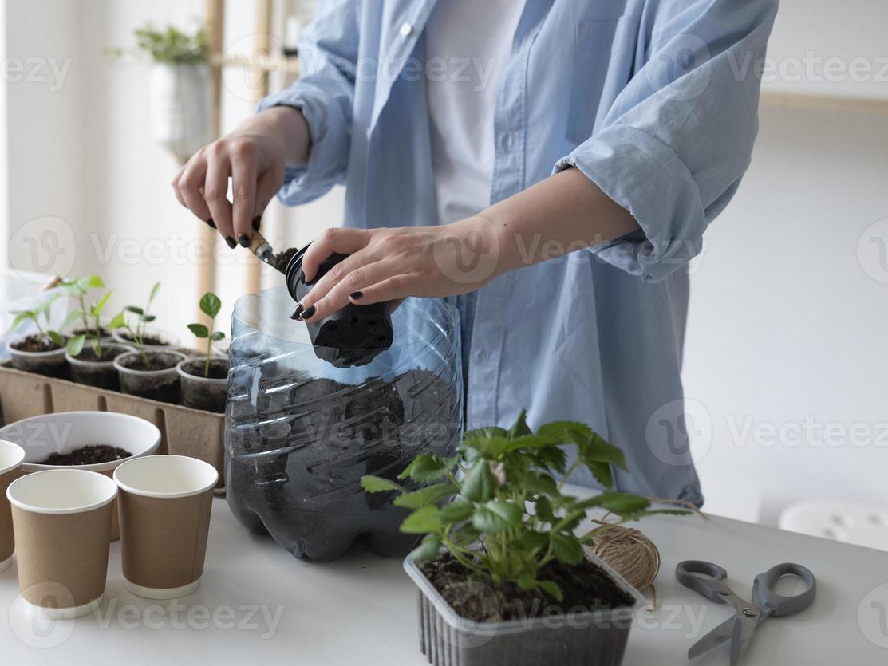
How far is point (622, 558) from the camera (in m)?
0.79
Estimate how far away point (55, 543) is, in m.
0.71
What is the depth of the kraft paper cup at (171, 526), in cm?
74.8
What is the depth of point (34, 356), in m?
1.03
